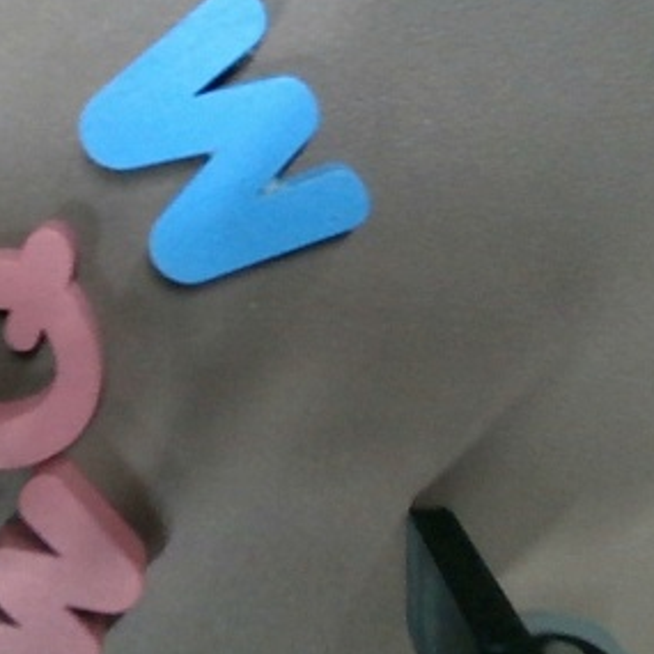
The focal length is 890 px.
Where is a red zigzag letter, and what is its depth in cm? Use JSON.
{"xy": [63, 572], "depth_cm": 13.7}
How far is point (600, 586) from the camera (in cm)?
14.2
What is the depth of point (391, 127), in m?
0.131
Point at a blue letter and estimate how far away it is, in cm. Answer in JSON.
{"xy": [239, 216], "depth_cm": 12.7}
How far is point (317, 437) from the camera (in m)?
0.139
